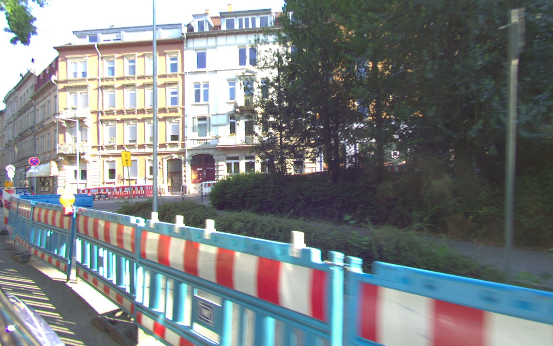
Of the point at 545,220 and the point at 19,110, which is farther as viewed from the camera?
the point at 19,110

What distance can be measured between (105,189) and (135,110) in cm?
807

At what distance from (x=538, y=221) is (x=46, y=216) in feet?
29.4

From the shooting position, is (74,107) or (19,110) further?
(19,110)

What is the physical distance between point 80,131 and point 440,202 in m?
33.2

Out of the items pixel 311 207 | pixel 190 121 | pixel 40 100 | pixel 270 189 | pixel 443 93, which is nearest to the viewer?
pixel 443 93

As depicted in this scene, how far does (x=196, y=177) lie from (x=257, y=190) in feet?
62.4

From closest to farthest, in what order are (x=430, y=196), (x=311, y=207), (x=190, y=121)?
(x=430, y=196) → (x=311, y=207) → (x=190, y=121)

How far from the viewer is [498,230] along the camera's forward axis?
656cm

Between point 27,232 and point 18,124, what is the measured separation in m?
50.3

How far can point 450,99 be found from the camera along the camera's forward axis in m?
7.78

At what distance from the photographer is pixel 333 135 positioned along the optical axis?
10903mm

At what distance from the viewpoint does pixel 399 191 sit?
838 cm

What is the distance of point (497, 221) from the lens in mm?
6587

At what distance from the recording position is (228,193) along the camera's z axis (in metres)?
12.2

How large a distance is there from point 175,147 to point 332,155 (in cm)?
2217

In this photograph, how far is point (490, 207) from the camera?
6.56 m

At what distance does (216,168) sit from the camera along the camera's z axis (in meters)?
28.6

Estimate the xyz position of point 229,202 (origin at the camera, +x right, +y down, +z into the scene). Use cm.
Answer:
(-201, 122, 1255)

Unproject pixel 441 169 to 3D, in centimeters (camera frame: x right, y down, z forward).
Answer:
(453, -8, 828)

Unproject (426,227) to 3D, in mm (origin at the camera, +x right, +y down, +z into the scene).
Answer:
(3855, 1364, 7721)

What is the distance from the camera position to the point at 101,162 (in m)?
29.5

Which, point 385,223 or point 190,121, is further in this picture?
point 190,121
